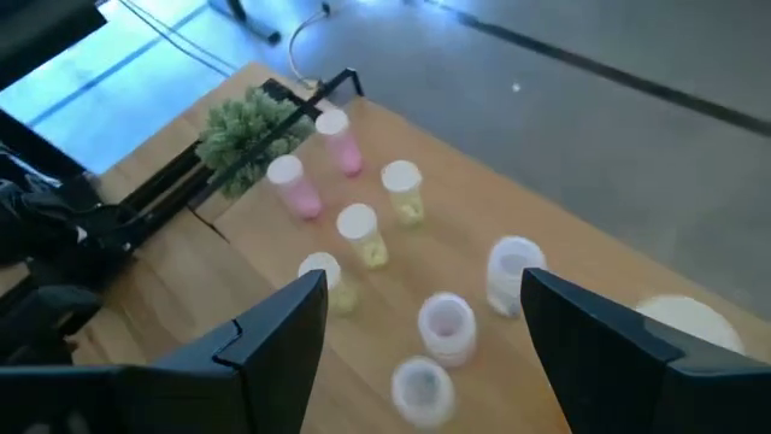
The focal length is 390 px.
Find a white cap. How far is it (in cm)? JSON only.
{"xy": [400, 175], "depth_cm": 27.5}
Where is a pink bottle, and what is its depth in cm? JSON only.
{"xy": [333, 128], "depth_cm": 31.0}
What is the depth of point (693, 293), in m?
0.258
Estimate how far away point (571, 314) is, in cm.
8.1
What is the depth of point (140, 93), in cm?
218.8
